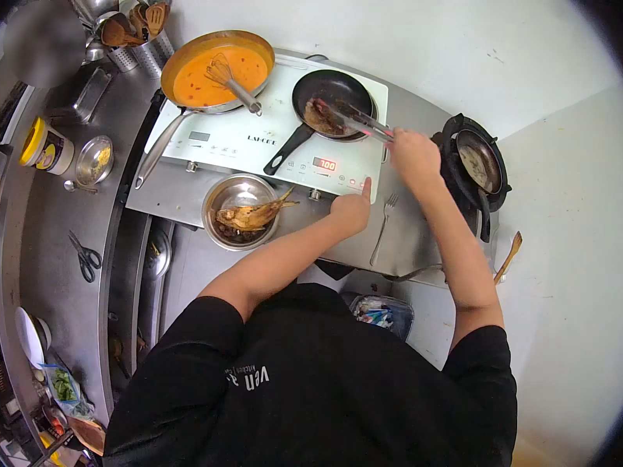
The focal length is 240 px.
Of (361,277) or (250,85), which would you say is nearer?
(250,85)

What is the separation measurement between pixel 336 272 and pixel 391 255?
0.260m

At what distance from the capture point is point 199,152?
1.620 feet

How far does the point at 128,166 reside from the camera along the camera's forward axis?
551 mm

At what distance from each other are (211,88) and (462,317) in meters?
0.710

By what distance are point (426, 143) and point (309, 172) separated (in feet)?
0.930

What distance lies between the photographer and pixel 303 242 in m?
0.369

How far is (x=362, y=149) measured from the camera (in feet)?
1.873

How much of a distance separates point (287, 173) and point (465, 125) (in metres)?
0.533

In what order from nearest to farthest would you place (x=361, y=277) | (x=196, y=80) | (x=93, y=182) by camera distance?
(x=196, y=80)
(x=93, y=182)
(x=361, y=277)

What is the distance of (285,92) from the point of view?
0.536m

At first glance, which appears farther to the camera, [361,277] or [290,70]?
[361,277]

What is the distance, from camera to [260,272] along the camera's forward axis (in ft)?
1.045

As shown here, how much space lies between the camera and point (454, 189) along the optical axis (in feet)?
1.848

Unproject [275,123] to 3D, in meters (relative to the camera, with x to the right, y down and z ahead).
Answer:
(-0.081, -0.266, 0.526)

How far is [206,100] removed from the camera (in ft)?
1.550

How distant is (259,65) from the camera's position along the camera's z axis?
1.617 ft

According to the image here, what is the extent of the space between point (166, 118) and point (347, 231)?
0.516 meters

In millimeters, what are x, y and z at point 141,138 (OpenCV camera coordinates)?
(-518, -305, 561)

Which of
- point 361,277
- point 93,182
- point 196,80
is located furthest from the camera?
point 361,277

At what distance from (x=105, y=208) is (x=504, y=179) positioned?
121.6 centimetres

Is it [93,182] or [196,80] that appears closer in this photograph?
[196,80]

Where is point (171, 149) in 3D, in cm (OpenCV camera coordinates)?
(-32.9, -20.6, 47.6)
